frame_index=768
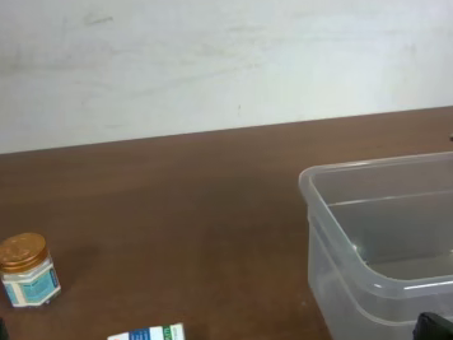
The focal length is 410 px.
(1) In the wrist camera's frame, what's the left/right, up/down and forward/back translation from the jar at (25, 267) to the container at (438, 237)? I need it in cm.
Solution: 33 centimeters right; 2 centimeters up; 3 centimeters forward.
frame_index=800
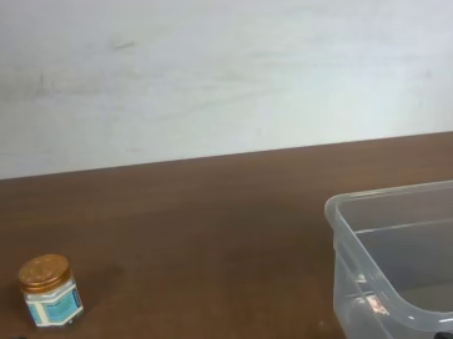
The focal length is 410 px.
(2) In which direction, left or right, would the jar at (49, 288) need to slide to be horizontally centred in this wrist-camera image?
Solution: Right.
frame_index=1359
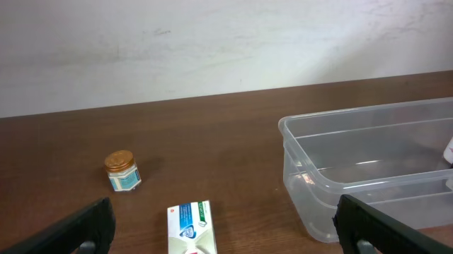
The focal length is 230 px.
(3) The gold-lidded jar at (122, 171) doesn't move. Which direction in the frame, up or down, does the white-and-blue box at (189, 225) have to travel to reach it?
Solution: Up.
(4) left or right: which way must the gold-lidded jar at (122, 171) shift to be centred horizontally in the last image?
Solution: Right.
